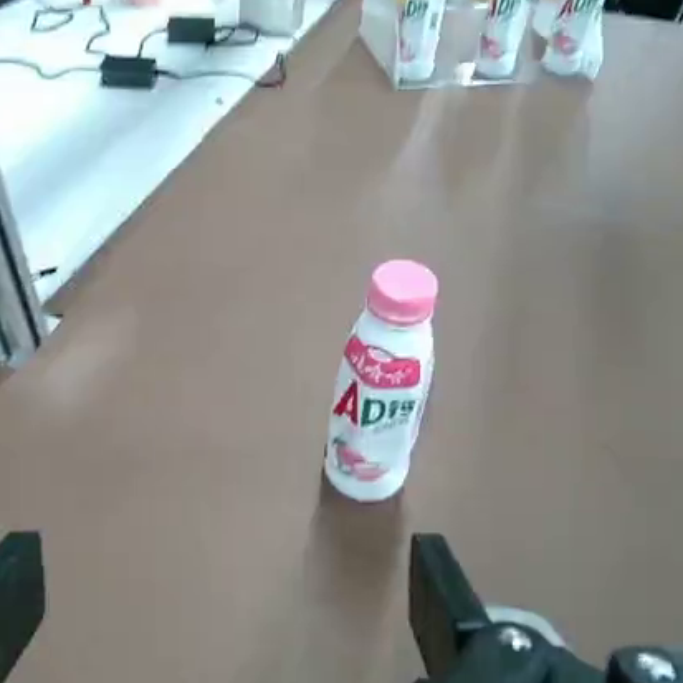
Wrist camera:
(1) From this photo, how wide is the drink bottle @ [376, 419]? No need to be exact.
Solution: It measures about 6 cm.
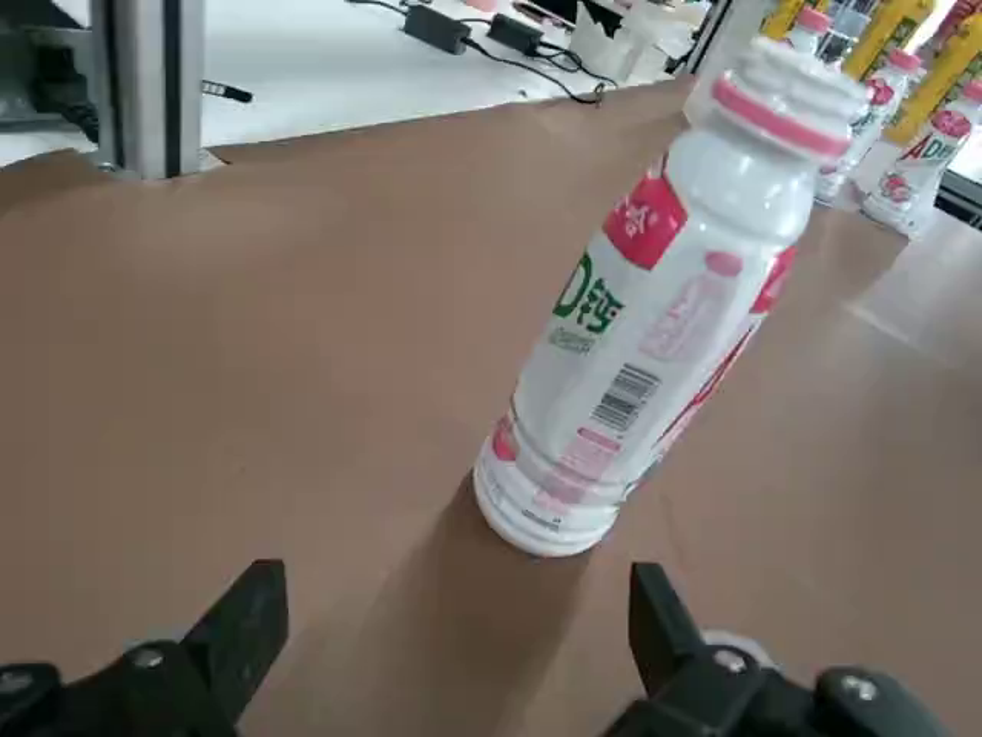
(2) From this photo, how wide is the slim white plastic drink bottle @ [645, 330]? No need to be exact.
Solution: It measures about 6 cm.
